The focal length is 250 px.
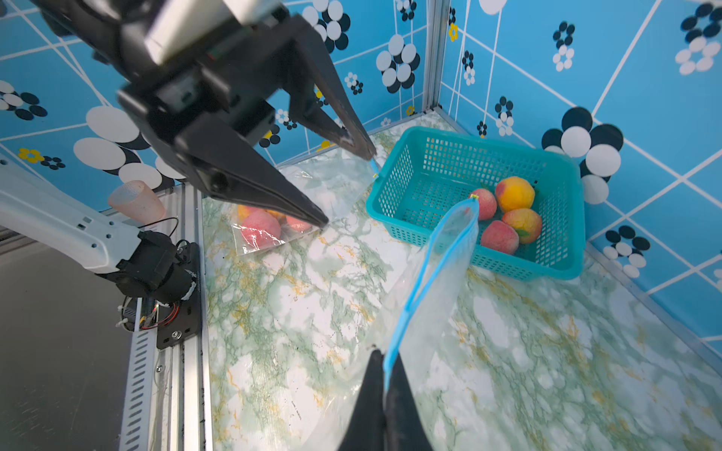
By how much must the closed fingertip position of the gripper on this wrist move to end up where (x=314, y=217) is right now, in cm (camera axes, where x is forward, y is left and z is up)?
(6.0, 3.8, 5.2)

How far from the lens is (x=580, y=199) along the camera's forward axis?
16.85 inches

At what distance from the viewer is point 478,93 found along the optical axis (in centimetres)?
62.3

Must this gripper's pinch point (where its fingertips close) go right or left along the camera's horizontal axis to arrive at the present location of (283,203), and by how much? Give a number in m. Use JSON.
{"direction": "left", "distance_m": 0.056}

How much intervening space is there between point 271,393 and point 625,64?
694 millimetres

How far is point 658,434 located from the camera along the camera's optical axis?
34.1 cm

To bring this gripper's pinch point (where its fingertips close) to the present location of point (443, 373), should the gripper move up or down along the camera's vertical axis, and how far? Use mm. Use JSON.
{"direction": "down", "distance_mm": 173}

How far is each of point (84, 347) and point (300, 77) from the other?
617mm

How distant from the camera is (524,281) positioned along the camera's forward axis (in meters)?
0.461

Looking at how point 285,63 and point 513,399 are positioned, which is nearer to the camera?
point 285,63

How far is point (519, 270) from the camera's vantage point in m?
0.419

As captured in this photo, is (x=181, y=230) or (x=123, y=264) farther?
(x=181, y=230)

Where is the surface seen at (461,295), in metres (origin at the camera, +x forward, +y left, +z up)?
(0.463, -0.158, -0.127)

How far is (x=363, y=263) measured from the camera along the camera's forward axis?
0.510 metres

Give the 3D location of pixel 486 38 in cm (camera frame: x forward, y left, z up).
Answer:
(54.2, -23.8, 36.5)

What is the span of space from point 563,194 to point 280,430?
0.593m

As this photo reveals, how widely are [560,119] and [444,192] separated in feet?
0.821

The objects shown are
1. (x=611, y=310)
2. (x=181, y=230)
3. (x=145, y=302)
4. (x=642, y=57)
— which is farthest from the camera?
(x=181, y=230)

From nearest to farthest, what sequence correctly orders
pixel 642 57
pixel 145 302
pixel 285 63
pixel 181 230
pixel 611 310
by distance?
pixel 285 63
pixel 642 57
pixel 611 310
pixel 145 302
pixel 181 230

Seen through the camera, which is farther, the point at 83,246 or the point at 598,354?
the point at 598,354

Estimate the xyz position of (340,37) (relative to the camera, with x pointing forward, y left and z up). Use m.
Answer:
(0.594, 0.081, 0.404)

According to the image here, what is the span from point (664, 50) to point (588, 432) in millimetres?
484

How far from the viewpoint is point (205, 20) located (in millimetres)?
124

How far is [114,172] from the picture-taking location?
0.586 metres

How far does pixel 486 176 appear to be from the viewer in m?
0.586

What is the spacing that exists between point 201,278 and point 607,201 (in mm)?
786

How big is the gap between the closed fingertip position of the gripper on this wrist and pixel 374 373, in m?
0.017
